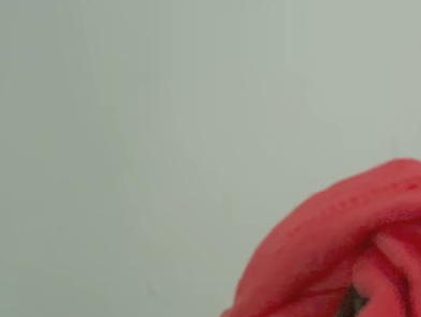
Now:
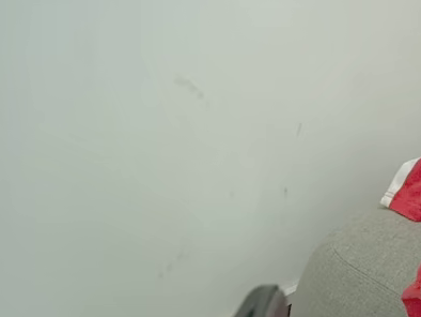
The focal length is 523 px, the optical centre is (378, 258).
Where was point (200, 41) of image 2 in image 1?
out of view
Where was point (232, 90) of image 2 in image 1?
out of view
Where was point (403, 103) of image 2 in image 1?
out of view
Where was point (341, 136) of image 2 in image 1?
out of view
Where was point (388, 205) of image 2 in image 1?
out of view
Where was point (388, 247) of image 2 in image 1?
out of view
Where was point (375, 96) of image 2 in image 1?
out of view
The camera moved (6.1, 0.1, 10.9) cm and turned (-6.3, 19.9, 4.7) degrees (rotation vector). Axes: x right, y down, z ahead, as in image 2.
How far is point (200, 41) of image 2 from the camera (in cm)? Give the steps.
Same point in image 1: out of view, so can't triangulate
Depth by eye: about 60.2 cm
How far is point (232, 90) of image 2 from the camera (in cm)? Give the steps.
Same point in image 1: out of view, so can't triangulate
Depth by eye: about 65.9 cm
